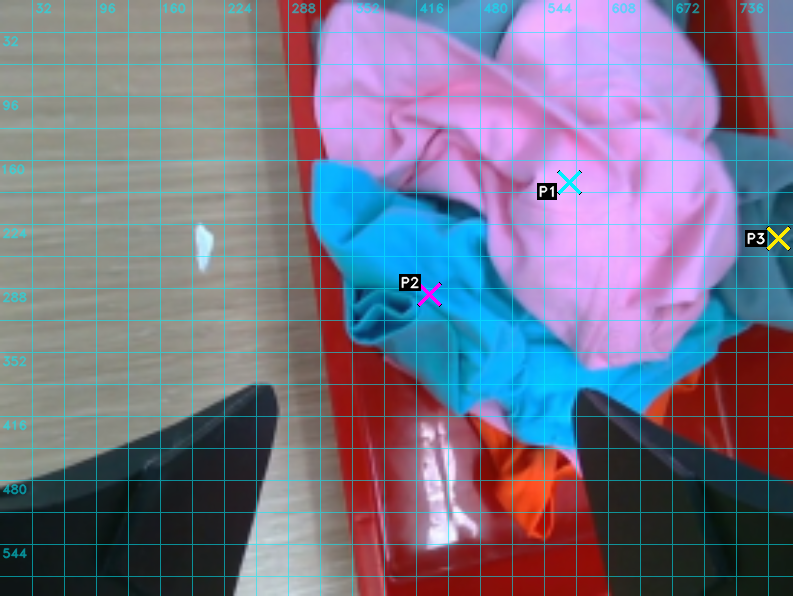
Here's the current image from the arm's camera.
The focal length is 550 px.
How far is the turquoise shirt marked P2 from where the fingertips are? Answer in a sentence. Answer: Measured from the fingertips, the turquoise shirt marked P2 is 5 inches away.
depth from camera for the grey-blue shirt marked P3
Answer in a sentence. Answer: The distance from the camera to the grey-blue shirt marked P3 is 13 inches.
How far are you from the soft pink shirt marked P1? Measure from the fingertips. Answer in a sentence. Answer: The soft pink shirt marked P1 sits 5 inches from the gripper's fingertips.
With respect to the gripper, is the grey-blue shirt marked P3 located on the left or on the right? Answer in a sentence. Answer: Relative to the gripper, the grey-blue shirt marked P3 is on the right.
